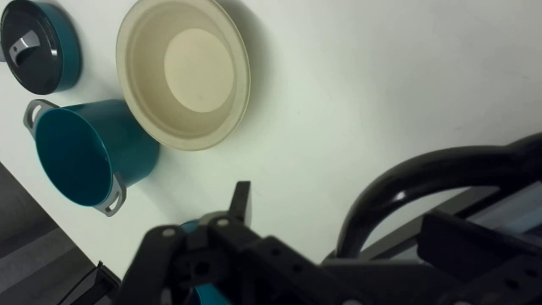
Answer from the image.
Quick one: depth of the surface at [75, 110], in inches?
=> 12.6
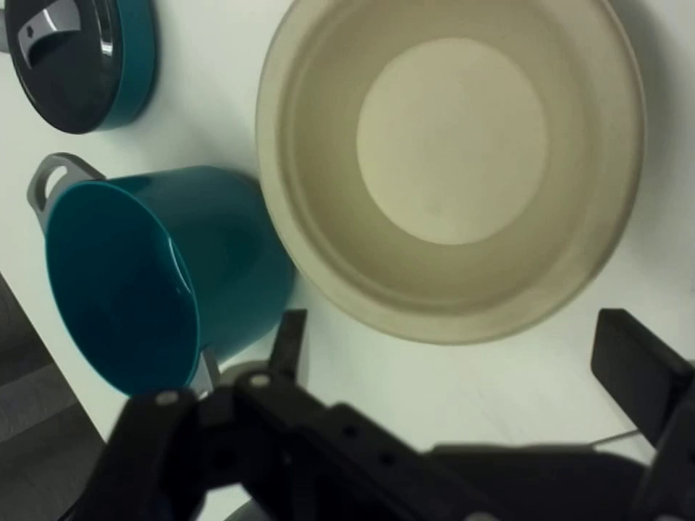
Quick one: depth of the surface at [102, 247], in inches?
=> 12.0
